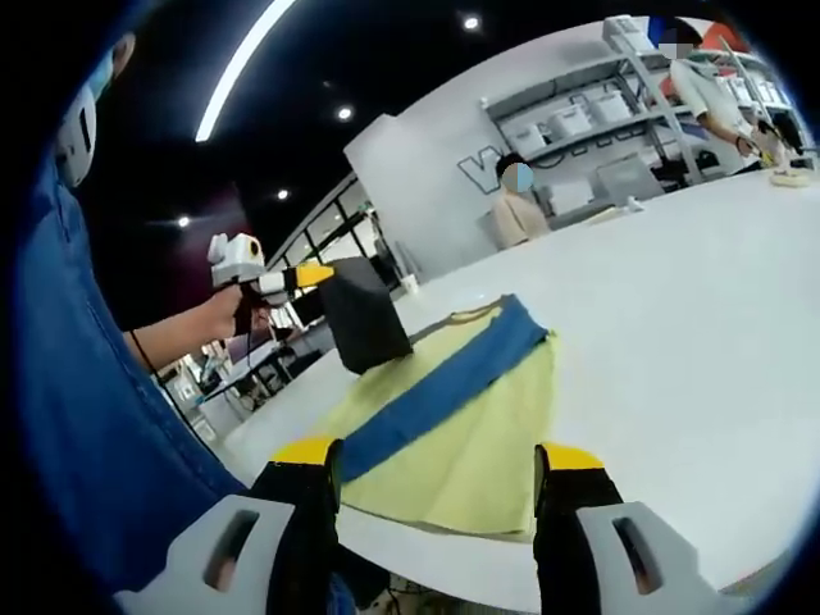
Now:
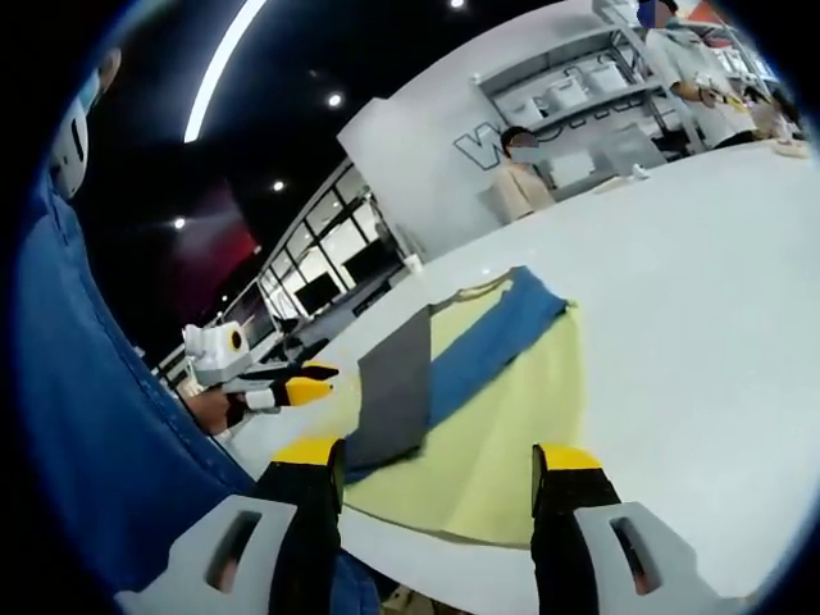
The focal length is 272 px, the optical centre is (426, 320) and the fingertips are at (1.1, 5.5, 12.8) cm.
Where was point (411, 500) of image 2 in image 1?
[395, 496]
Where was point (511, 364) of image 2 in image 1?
[493, 385]
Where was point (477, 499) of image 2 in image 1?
[455, 496]
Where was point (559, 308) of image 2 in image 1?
[540, 336]
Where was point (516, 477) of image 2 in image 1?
[492, 481]
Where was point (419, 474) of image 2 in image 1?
[403, 475]
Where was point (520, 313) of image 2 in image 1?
[506, 339]
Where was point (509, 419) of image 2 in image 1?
[488, 433]
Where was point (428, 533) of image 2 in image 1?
[408, 524]
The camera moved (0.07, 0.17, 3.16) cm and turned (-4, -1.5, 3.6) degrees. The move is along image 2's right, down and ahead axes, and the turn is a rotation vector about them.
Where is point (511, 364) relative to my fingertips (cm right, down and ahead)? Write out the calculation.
Same point in image 1: (493, 385)
Lens distortion: small
Corrected for the turn = (493, 385) rotated by (4, 1.5, -3.6) degrees = (503, 361)
Parallax in x = 503 - 511 = -8 px, too small to triangulate
Depth by eye ≈ 25.0 cm
Right of the camera ≈ 8.2 cm
Down from the camera ≈ 4.2 cm
From the fingertips = (right, down, depth) - fingertips = (8.2, 4.2, 25.0) - (1.1, 5.5, 12.8) = (7.1, -1.3, 12.2) cm
Would closing now pinch that exact spot? no
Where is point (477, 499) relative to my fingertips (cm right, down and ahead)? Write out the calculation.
Same point in image 1: (455, 496)
Lens distortion: noticeable, but triangulation still works here
Corrected for the turn = (455, 496) rotated by (4, 1.5, -3.6) degrees = (471, 468)
Parallax in y = 468 - 499 = -31 px
Pixels from centre = 468 - 320 = 148 px
Depth = (focal length · move down - pixels from centre · move ahead) / parallax = (272 · 0.17 - 148 · 3.16) / (-31) = (46.24 - 467.68) / (-31) = -421.44 / (-31) = 13.6 cm
Right of the camera ≈ 3.0 cm
Down from the camera ≈ 10.7 cm
From the fingertips = (right, down, depth) - fingertips = (3.0, 10.7, 13.6) - (1.1, 5.5, 12.8) = (1.9, 5.2, 0.8) cm
Would closing now pinch that exact spot? no
